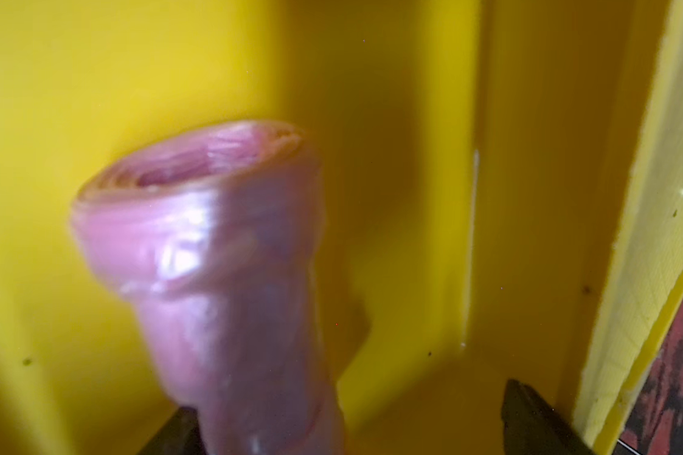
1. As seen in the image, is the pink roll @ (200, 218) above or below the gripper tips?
above
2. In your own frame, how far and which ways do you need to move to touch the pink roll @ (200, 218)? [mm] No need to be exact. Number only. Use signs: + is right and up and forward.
-25, 53, -6
